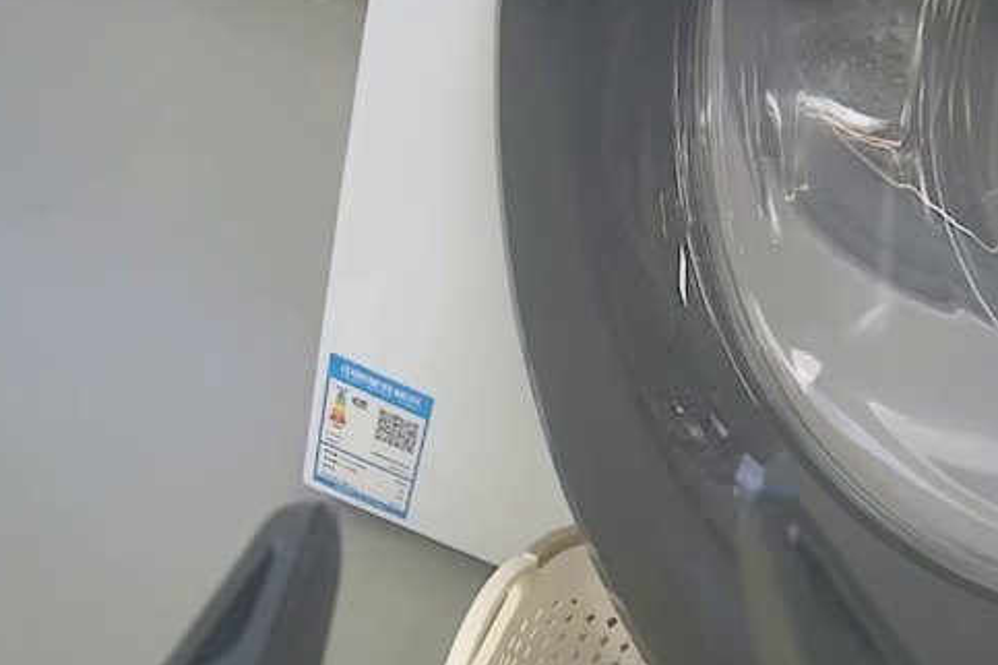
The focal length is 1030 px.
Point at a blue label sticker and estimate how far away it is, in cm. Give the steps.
Location: (370, 407)
Endpoints: (322, 425), (422, 449)
Span in the image = sqrt((422 - 322)**2 + (449 - 425)**2) = 103 px
True span ~ 6.2 cm
Depth = focal length * true span / span in the image = 1030 * 6.2 / 103 = 62.0 cm
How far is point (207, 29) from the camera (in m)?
1.073
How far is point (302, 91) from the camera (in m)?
1.027
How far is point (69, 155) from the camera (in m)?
0.850
